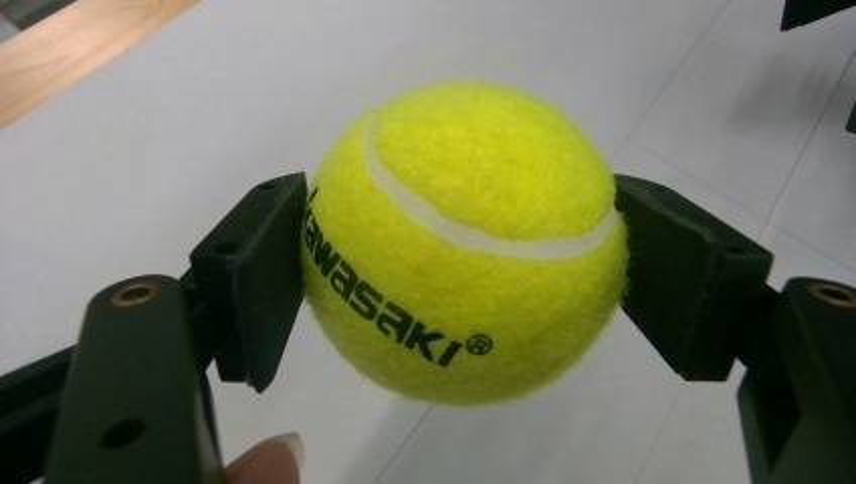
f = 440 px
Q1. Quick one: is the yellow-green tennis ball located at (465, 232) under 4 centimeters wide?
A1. no

